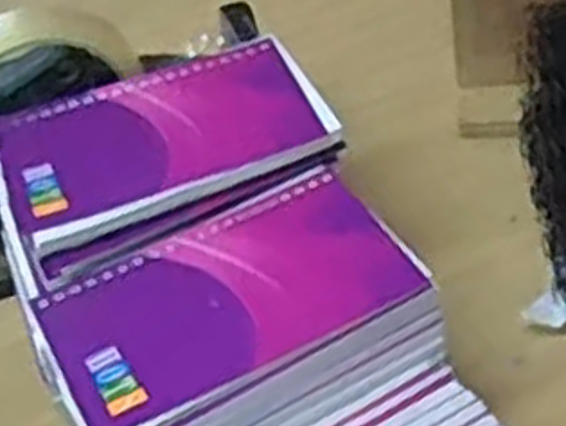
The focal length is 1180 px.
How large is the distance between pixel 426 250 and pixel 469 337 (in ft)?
0.234

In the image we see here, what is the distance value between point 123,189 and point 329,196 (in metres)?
0.086

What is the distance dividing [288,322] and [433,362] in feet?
0.190

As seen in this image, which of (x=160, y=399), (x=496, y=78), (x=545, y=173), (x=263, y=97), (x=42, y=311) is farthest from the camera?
(x=496, y=78)

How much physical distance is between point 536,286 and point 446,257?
4.9cm

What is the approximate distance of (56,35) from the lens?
0.591m

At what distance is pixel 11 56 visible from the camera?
1.942ft

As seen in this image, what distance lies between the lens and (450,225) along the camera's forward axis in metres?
0.603

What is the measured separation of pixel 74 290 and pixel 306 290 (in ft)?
0.292

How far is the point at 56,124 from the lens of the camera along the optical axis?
0.521 meters

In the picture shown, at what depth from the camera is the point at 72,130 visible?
1.693ft

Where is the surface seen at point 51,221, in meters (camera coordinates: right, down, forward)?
(-0.092, 0.003, 0.477)

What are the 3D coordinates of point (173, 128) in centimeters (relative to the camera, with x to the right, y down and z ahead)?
(-4.7, -3.6, 50.9)

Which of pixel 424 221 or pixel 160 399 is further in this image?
pixel 424 221

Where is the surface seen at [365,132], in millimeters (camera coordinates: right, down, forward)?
(48, -47, 676)

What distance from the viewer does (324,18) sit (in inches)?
30.50

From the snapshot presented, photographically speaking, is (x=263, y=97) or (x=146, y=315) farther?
(x=263, y=97)

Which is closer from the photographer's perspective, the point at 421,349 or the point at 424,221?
the point at 421,349

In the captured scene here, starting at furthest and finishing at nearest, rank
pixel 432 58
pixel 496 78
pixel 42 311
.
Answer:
pixel 432 58, pixel 496 78, pixel 42 311

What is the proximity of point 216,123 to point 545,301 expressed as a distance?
176 millimetres

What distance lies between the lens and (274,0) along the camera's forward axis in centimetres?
79.8

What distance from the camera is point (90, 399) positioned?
0.410 meters

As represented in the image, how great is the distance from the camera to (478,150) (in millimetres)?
643
